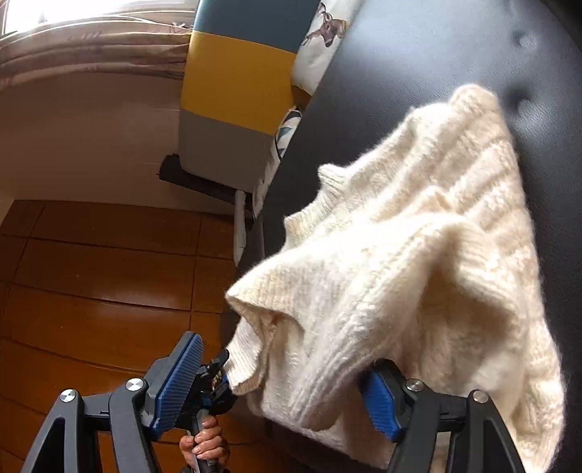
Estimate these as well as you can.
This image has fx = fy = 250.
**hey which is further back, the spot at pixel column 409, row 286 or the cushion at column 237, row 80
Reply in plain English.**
My answer is the cushion at column 237, row 80.

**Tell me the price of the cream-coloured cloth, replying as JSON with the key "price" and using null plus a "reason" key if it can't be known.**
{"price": null, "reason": "The price can't be told from the photo."}

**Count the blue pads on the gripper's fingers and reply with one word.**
Two

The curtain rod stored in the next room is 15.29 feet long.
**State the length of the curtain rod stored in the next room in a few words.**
15.29 feet

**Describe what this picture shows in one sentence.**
A gripper with black and blue fingers is at a crumpled cream-coloured cloth on a black padded surface, with a brown floor and a person's hand visible at the lower left.

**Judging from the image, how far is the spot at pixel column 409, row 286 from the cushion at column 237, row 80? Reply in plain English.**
roughly 0.974 meters

